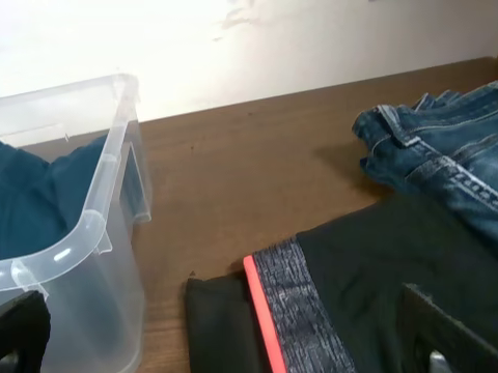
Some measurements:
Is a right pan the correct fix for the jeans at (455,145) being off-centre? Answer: yes
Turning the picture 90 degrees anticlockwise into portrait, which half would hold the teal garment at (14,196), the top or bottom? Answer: bottom
